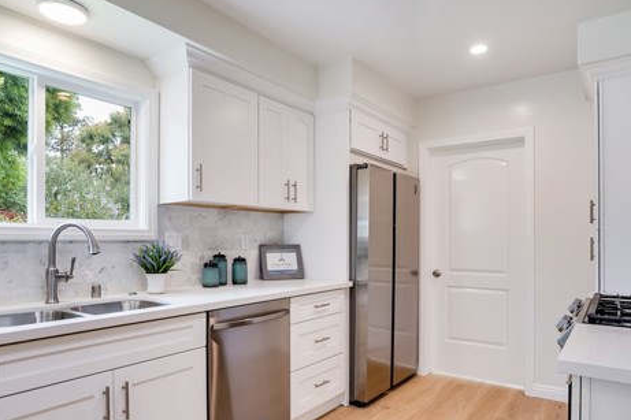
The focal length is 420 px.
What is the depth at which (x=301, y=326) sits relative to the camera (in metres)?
2.56

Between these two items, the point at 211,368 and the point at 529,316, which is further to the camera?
the point at 529,316

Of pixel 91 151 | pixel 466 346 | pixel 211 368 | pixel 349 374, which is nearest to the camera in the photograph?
pixel 211 368

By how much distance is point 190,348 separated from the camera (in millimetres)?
1911

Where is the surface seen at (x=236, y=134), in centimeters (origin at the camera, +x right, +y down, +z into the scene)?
(-49, -46, 267)

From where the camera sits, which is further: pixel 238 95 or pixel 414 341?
pixel 414 341

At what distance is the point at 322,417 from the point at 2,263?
2053 mm

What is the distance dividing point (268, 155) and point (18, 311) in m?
1.66

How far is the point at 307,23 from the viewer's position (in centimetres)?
261

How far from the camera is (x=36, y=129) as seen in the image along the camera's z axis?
2.14 metres

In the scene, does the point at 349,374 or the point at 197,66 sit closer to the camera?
the point at 197,66

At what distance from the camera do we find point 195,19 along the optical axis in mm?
2337

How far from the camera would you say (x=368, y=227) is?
3022 mm

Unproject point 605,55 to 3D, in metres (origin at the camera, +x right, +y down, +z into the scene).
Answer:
(1.55, -0.82, 2.25)

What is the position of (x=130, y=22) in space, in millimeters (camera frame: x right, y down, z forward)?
(-896, -904, 2128)

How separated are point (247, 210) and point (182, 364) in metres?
1.37

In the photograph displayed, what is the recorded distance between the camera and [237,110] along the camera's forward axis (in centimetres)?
269

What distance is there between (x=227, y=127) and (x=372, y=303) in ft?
5.20

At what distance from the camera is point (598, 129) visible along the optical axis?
7.28 ft

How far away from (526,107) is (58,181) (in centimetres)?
328

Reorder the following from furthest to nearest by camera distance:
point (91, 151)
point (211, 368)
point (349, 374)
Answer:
point (349, 374) → point (91, 151) → point (211, 368)

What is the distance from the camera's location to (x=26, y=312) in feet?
6.02

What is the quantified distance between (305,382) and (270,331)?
1.70ft
